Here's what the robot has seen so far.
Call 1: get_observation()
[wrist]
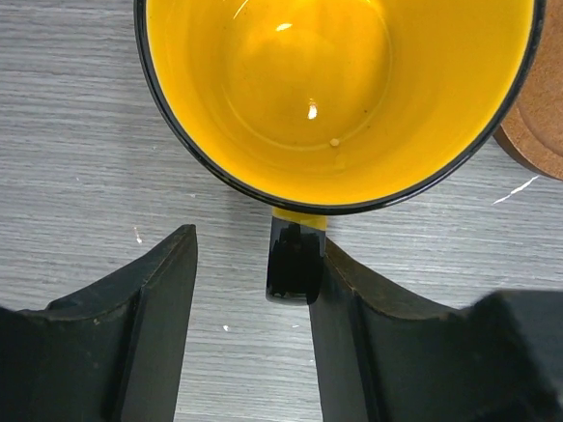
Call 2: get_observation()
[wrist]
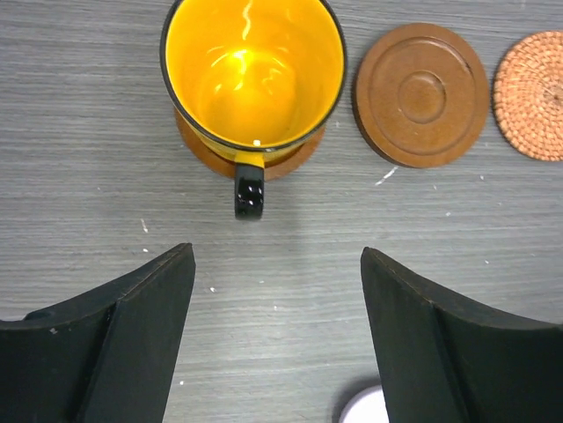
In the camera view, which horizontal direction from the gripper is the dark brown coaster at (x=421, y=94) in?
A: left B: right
B
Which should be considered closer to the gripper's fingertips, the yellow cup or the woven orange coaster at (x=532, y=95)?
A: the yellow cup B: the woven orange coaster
A
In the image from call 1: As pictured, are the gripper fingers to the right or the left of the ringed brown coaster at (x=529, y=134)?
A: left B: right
A
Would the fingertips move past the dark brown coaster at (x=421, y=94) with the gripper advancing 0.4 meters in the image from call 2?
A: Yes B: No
A
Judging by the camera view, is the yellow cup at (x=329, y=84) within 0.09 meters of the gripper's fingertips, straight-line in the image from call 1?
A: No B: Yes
B
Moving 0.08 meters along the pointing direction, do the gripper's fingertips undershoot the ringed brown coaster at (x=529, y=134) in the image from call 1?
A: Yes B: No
B
